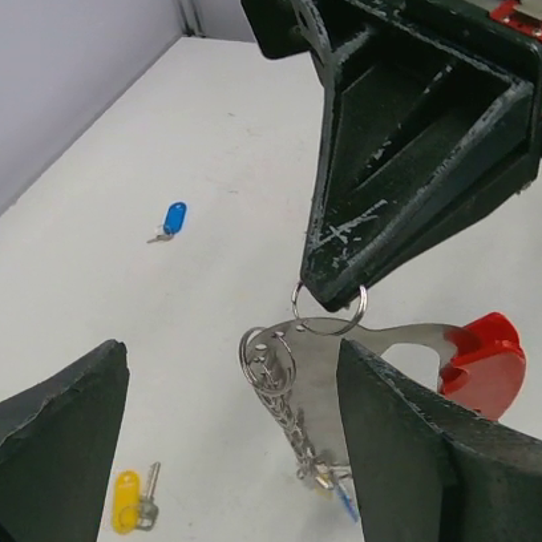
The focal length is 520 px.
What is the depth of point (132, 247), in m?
0.589
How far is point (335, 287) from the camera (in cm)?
15.5
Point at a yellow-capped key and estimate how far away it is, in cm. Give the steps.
Location: (128, 485)
Endpoints: (126, 470), (126, 533)
Span in the image = 533 - 470 = 63 px
Actual span: about 4.8 cm
Distance = focal length * actual span / span in the image = 520 * 4.8 / 63 = 39.6 cm
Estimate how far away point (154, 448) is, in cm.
43.8
